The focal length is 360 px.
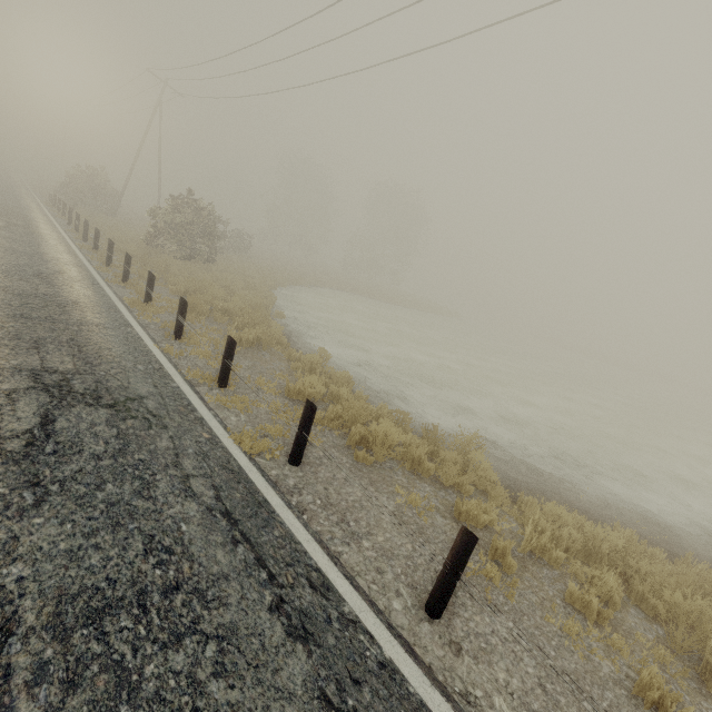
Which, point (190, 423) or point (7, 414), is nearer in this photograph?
point (7, 414)

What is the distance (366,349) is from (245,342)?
6452mm

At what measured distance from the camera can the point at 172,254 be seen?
18.5m

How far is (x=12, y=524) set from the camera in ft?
9.43

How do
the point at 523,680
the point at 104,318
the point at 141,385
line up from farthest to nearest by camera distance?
the point at 104,318 → the point at 141,385 → the point at 523,680

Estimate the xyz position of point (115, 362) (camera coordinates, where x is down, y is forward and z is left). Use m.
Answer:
(0.10, 6.10, 4.13)

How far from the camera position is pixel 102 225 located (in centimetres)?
2167

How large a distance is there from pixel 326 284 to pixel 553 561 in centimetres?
3077

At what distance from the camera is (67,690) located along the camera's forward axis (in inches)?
81.4

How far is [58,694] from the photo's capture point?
204 centimetres

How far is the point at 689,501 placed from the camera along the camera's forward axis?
31.9 ft

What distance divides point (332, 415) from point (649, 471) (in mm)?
11039

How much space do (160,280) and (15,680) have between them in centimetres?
1405

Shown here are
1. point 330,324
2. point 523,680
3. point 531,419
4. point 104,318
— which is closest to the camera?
point 523,680

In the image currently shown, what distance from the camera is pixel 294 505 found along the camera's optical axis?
438 cm

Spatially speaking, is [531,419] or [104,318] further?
[531,419]

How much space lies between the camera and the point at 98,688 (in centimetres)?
212

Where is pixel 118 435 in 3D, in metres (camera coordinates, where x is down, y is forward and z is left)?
(0.97, 4.33, 2.89)

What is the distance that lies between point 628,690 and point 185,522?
459 cm

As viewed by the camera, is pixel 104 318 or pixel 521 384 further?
pixel 521 384

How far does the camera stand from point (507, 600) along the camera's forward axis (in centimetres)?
405

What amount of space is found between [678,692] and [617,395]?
28727mm
